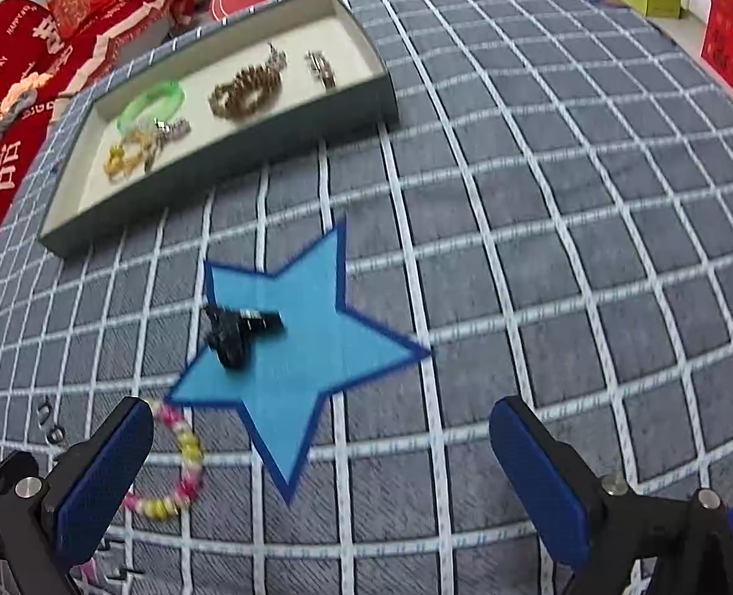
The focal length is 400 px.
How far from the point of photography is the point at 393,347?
0.172 meters

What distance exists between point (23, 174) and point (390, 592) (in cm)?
117.6

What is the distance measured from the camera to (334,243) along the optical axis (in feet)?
0.666

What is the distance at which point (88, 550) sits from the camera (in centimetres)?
5.7

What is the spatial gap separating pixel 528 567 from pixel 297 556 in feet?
0.306

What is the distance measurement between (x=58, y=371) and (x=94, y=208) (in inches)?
4.64

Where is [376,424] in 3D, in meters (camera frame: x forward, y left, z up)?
(0.159, -0.005, -0.052)

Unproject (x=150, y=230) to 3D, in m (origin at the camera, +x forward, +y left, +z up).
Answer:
(0.245, 0.148, 0.046)

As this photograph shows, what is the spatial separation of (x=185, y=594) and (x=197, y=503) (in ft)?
0.161

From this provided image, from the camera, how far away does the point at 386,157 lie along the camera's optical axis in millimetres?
221

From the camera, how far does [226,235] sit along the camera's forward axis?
22.3 centimetres

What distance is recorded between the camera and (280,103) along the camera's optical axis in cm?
26.9

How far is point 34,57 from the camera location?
45.65 inches

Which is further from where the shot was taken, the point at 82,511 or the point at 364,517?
the point at 364,517

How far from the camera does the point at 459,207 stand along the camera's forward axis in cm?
19.5

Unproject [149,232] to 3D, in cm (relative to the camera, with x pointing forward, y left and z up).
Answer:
(24.4, 14.8, 4.5)

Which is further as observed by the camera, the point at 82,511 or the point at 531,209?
the point at 531,209

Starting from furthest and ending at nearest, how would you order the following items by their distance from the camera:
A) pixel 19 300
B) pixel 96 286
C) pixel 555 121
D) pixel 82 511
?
pixel 19 300 → pixel 96 286 → pixel 555 121 → pixel 82 511

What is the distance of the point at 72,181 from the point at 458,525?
0.394m

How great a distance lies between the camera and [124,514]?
0.522 ft

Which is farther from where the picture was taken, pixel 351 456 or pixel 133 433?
pixel 351 456

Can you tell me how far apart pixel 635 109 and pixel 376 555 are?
288 millimetres

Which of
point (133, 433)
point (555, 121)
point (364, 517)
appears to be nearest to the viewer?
point (133, 433)
